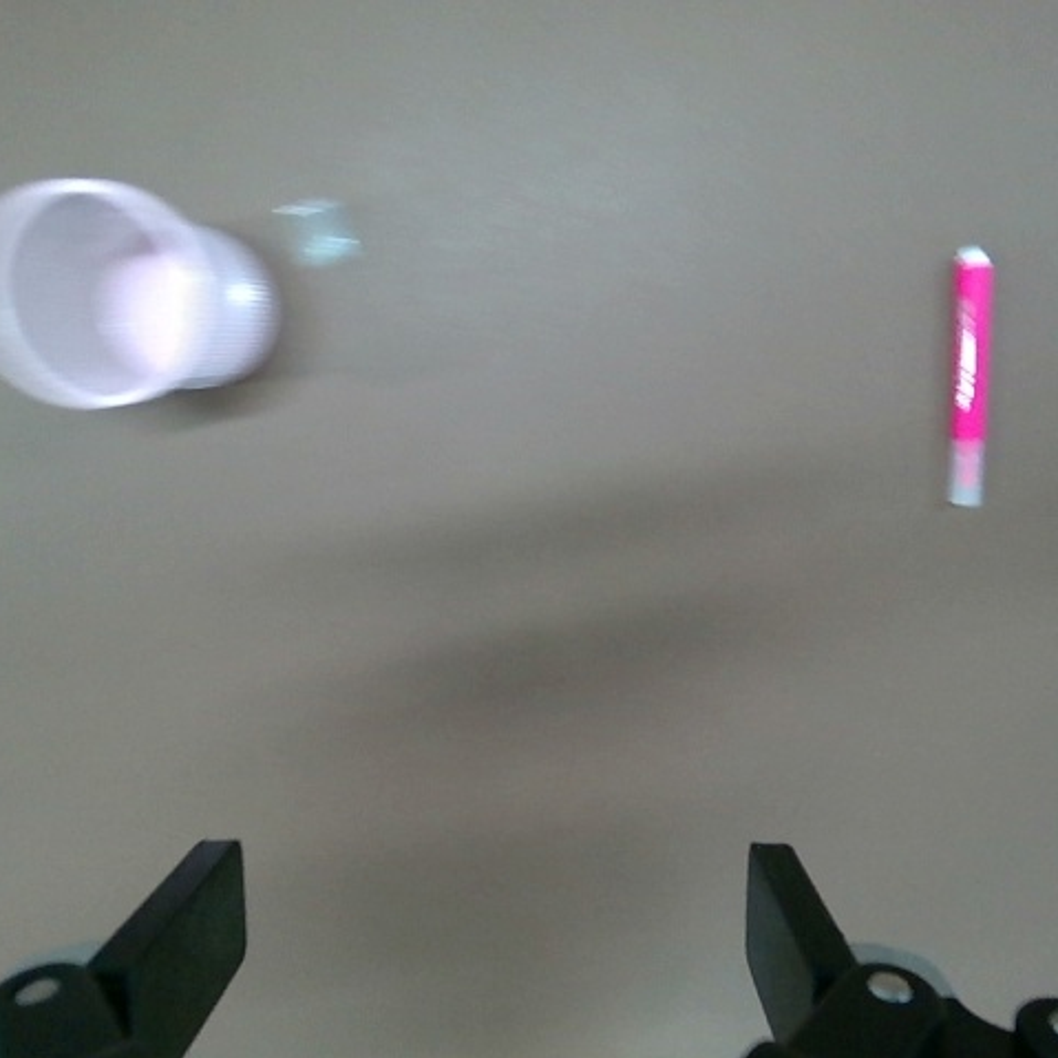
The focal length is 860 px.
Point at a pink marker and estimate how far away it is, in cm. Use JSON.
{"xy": [970, 266], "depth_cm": 43.2}
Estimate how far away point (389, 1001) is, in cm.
53.3
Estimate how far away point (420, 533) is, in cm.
46.4
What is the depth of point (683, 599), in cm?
47.6
